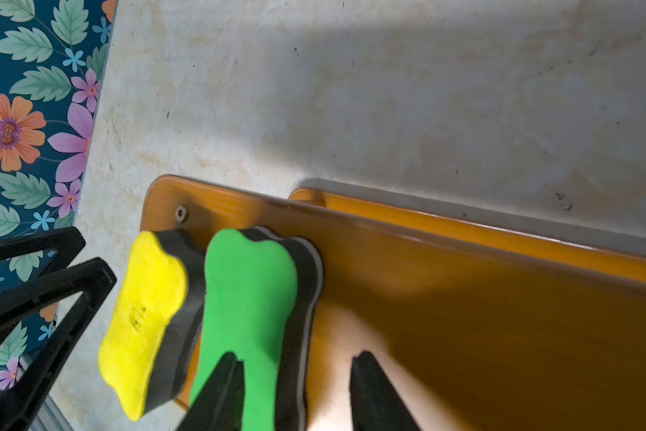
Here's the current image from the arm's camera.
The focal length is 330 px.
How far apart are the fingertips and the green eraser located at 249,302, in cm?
Approx. 2.3 cm.
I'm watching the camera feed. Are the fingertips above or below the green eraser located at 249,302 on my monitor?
Below.
